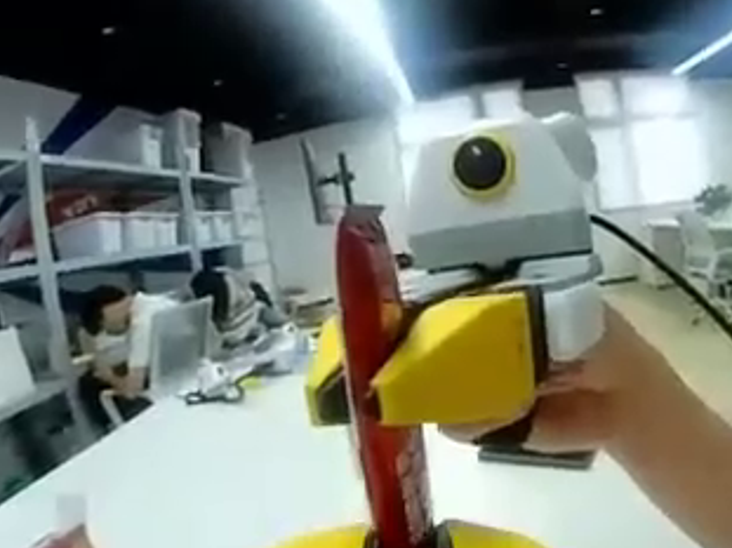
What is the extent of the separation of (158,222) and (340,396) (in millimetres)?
3338

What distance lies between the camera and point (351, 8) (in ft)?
9.198

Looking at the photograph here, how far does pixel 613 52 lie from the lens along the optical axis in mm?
4017

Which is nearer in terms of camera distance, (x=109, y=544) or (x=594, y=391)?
(x=594, y=391)

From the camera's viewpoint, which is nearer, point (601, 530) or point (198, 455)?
point (601, 530)

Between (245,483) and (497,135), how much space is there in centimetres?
69.2

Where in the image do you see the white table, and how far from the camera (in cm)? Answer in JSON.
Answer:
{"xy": [205, 504], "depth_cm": 65.4}

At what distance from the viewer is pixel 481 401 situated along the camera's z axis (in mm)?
103

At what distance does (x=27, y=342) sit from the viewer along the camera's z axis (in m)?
2.183

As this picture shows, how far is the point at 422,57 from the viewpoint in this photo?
4.053m

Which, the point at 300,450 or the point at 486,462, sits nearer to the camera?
the point at 486,462

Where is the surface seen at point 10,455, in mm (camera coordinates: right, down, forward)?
(-1926, 913, 2011)

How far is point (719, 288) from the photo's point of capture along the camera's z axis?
305.3cm

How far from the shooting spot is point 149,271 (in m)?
3.499

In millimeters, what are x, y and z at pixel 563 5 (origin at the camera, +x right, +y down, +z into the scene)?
(1390, -2003, 3064)

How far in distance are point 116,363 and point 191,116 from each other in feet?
7.563

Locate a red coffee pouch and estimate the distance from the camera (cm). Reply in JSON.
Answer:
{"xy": [384, 433], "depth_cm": 9.9}

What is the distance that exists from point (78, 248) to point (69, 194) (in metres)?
0.658

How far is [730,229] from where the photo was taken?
2.909m
